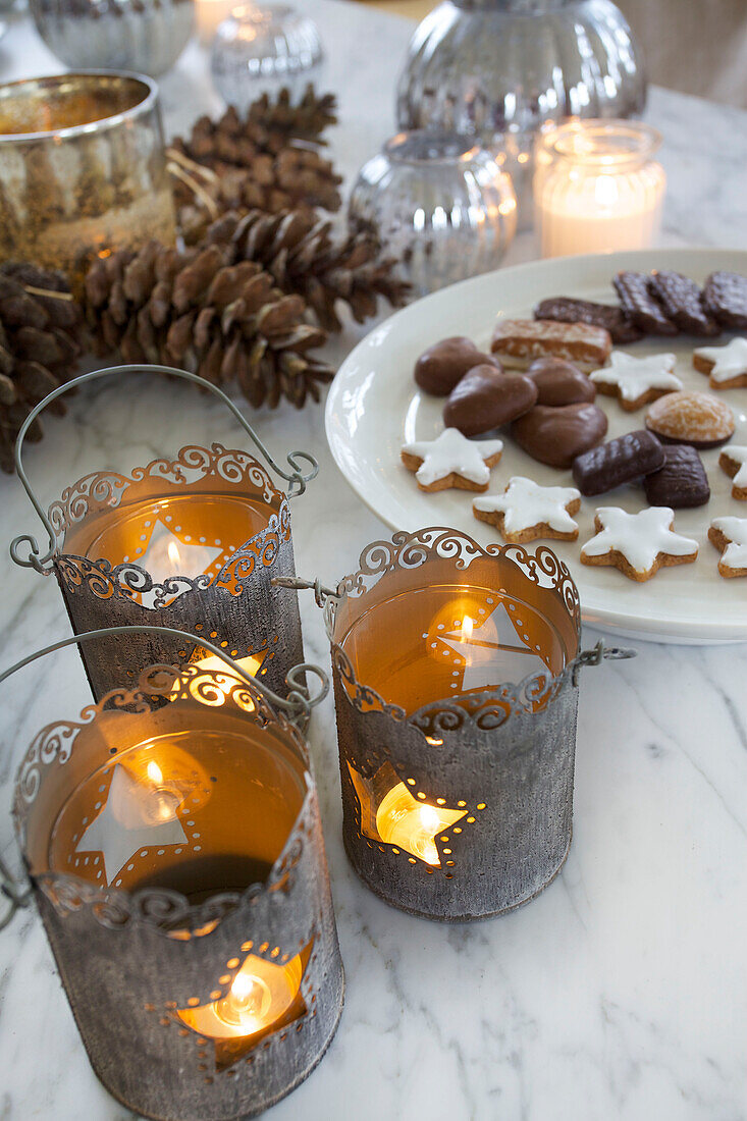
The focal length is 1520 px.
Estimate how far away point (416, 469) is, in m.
0.565
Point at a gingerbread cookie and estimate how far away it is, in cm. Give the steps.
Pixel: (549, 342)
Opposite edges: (492, 338), (610, 345)
Span in pixels = √((610 - 492)² + (345 - 338)²) = 118 px
Real span ≈ 4.8 cm
Depth = focal length · real span / span in pixels = 1520 · 4.8 / 118 = 61.8 cm
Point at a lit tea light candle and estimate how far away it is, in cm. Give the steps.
Pixel: (598, 188)
Opposite edges: (561, 256), (635, 121)
Span in pixels = √((635 - 561)² + (256 - 121)²) = 154 px
Real span ≈ 7.1 cm
Depth = focal length · real span / span in pixels = 1520 · 7.1 / 154 = 70.1 cm
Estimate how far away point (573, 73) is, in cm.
72.0
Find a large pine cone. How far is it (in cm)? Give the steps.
Pixel: (207, 320)
Opposite edges: (88, 275), (332, 371)
Span in pixels = √((332 - 88)² + (371 - 275)²) = 262 px
Real span ≈ 10.7 cm
Depth = focal length · real span / span in pixels = 1520 · 10.7 / 262 = 62.1 cm
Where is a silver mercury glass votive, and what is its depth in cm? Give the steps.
Pixel: (435, 208)
Opposite edges: (368, 163), (504, 250)
Span in pixels = √((504 - 368)² + (250 - 163)²) = 161 px
Real span ≈ 7.3 cm
Depth = focal length · real span / span in pixels = 1520 · 7.3 / 161 = 68.9 cm
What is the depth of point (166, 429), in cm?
65.5
